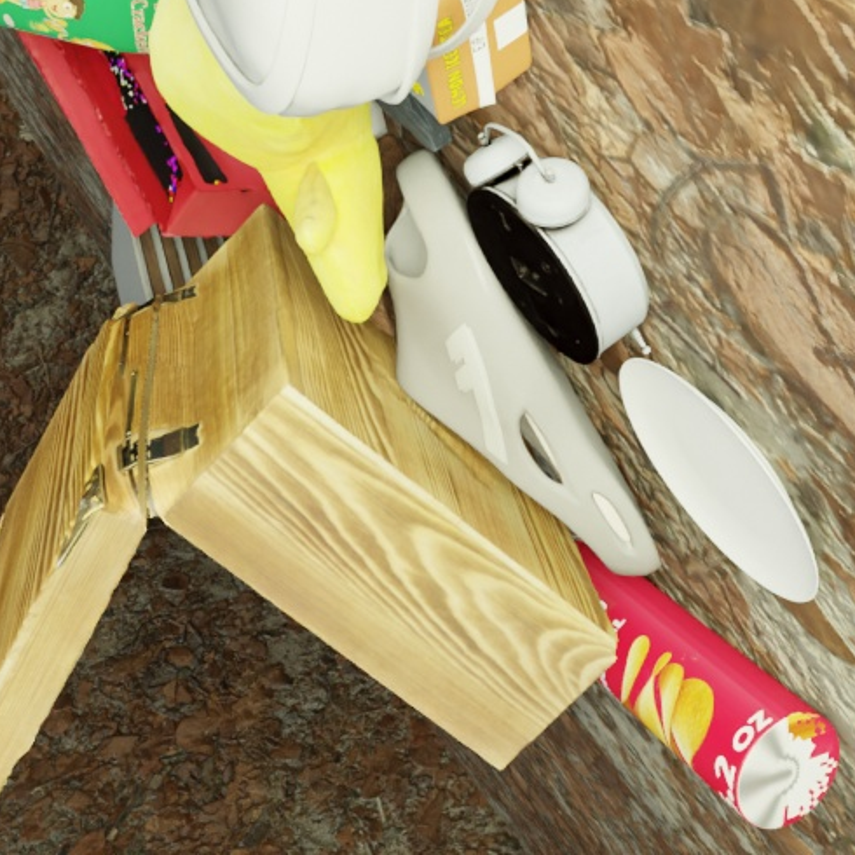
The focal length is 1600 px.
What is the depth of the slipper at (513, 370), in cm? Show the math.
Opposite edges: (400, 161), (648, 575)
Real size parallel to the image plane ≈ 25.6 cm
Size in pixels = √((648 − 400)² + (575 − 161)²) = 483 px
Depth = focal length × real size ÷ size in pixels = 1600 × 25.6 ÷ 483 = 84.8 cm
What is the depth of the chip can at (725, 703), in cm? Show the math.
Opposite edges: (577, 544), (841, 754)
Real size parallel to the image plane ≈ 19.5 cm
Size in pixels = √((841 − 577)² + (754 − 544)²) = 337 px
Depth = focal length × real size ÷ size in pixels = 1600 × 19.5 ÷ 337 = 92.6 cm
